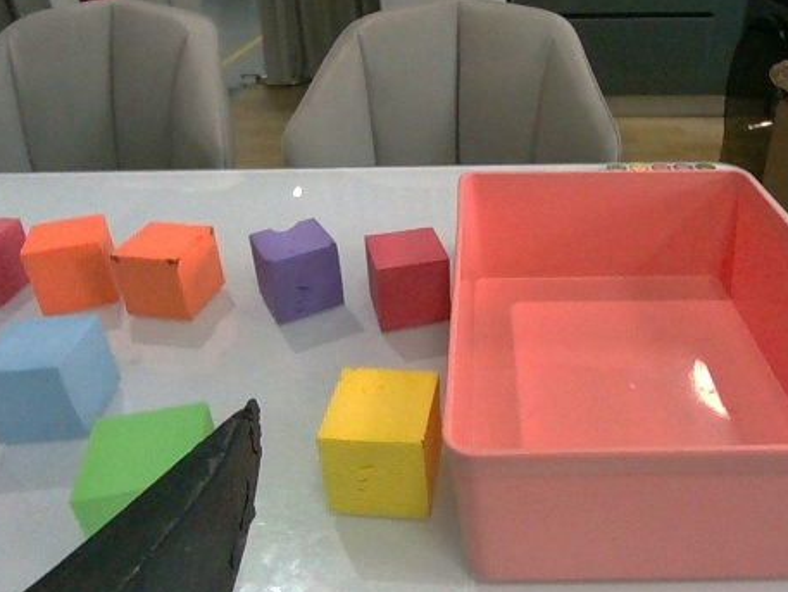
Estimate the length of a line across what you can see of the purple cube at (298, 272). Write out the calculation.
True span ≈ 7.5 cm
Endpoints: (288, 229), (309, 315)
Span in the image = √((309 - 288)² + (315 - 229)²) = 89 px
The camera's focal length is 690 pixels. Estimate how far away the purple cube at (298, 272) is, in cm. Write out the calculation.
Depth = focal length × true span / span in the image = 690 × 7.5 / 89 = 58.1 cm
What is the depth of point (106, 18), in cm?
105.9
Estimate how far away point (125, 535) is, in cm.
7.3
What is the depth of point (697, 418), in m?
0.468
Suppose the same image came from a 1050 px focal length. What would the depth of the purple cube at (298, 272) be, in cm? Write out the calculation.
Depth = focal length × true span / span in the image = 1050 × 7.5 / 89 = 88.5 cm
